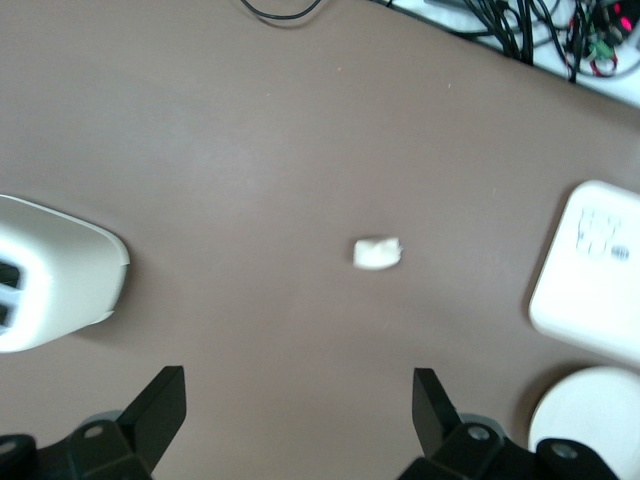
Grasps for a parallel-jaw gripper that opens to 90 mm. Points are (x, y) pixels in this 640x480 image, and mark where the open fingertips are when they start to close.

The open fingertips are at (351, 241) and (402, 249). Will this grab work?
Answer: Yes

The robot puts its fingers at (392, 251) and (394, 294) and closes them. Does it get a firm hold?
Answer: No

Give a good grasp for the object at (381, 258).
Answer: [[375, 232], [376, 272]]

